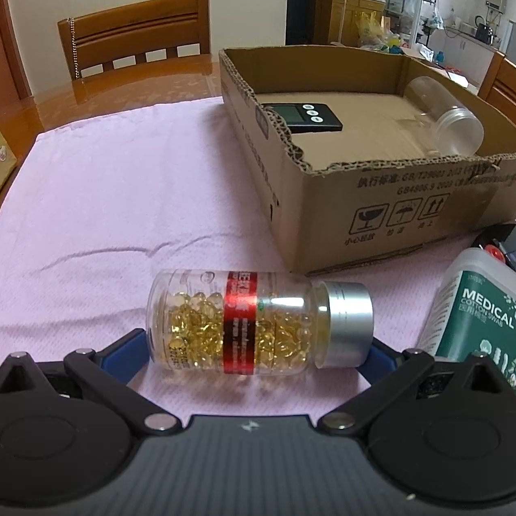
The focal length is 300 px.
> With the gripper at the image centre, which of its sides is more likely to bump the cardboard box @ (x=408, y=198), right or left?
Right.
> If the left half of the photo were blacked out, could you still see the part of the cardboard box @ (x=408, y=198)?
Yes.
